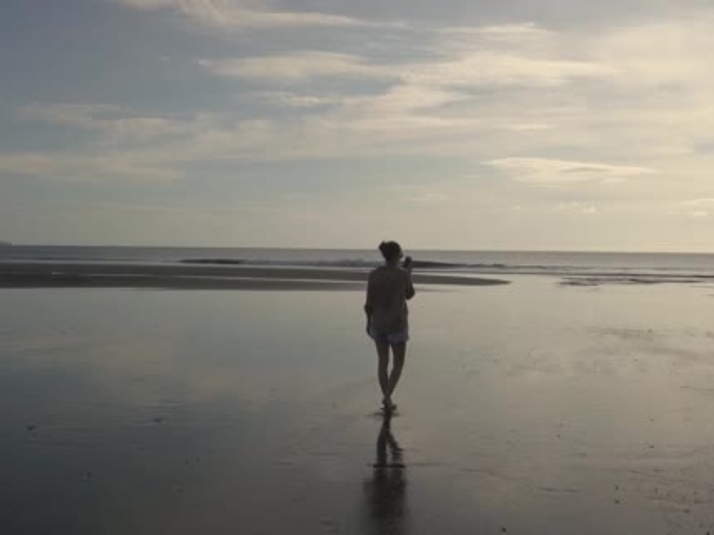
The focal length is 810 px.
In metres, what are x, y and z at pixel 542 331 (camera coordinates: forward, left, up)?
(18.76, -4.32, -1.50)

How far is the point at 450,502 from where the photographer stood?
20.4ft

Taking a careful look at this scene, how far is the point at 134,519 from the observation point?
5.74 m

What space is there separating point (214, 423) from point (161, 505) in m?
2.77

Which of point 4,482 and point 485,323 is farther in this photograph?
point 485,323

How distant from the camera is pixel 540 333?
18.4m

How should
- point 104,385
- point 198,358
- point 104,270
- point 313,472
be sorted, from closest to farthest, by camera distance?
point 313,472 → point 104,385 → point 198,358 → point 104,270

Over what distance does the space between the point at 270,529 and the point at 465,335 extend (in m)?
12.5

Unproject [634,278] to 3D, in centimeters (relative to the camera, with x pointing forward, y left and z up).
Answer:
(5815, -2005, -79)

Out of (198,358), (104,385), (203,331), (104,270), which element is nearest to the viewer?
(104,385)

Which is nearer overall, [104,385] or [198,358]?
[104,385]

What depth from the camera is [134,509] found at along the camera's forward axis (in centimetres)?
595

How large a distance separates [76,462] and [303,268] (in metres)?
63.3

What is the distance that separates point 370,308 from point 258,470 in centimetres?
381

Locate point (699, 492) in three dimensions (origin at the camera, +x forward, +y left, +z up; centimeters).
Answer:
(651, -277, -182)

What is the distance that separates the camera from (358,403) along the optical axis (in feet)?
33.0

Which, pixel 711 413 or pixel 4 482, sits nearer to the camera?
pixel 4 482

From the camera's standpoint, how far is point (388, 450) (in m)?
7.78

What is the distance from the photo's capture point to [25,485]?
6.42 m

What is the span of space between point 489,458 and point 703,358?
8689mm

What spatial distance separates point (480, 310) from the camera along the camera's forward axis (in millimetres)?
24789

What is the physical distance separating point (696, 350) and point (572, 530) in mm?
11347

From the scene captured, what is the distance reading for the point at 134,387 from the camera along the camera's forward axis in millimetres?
10889
